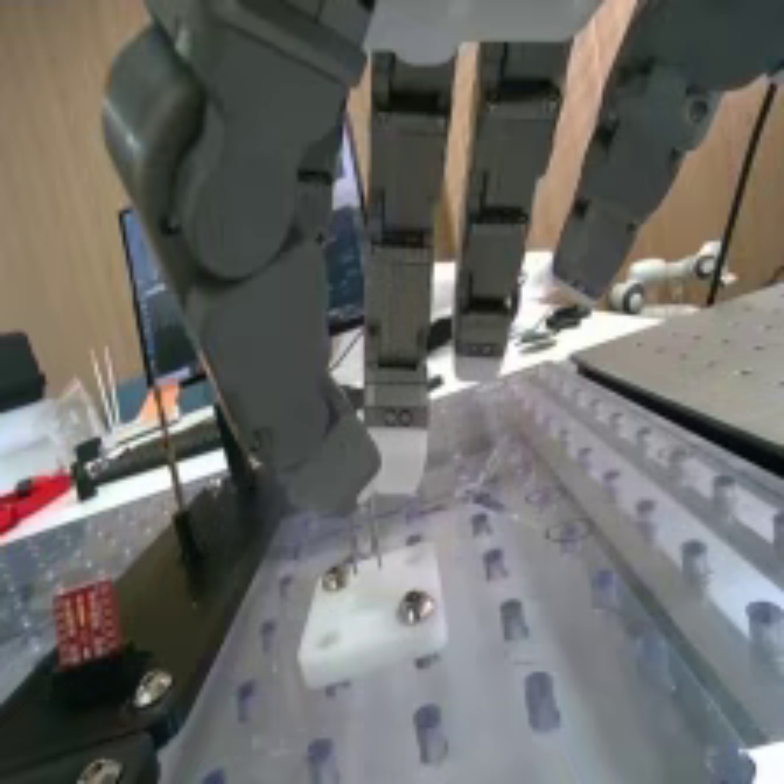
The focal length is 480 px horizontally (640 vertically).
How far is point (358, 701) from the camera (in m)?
0.115
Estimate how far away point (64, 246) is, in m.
2.668
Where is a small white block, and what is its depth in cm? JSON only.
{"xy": [372, 635], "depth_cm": 12.4}
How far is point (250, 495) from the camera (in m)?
0.262
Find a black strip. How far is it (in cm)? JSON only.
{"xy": [197, 635], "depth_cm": 14.8}
